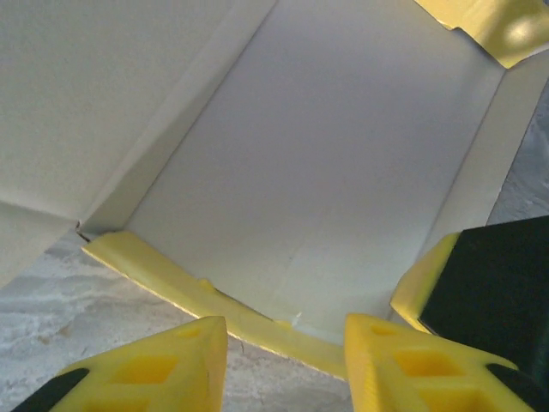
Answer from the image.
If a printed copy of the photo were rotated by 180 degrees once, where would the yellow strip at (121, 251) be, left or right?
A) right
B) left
A
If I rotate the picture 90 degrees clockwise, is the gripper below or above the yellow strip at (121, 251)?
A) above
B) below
B
